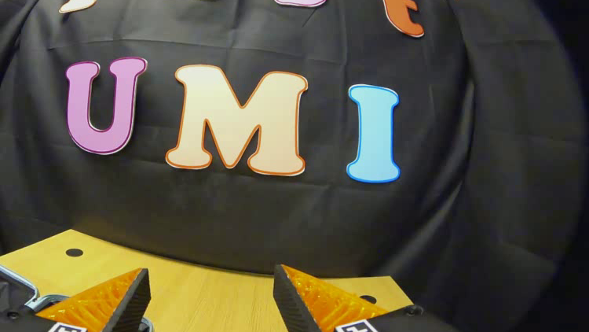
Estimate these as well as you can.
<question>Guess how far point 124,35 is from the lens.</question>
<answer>around 541 mm</answer>
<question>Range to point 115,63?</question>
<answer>around 524 mm</answer>
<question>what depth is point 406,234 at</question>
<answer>around 798 mm</answer>
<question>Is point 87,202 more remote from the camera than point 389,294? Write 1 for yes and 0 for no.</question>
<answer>0</answer>
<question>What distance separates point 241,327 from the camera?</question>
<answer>around 453 mm</answer>
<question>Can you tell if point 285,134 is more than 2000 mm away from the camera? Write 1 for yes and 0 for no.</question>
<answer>0</answer>
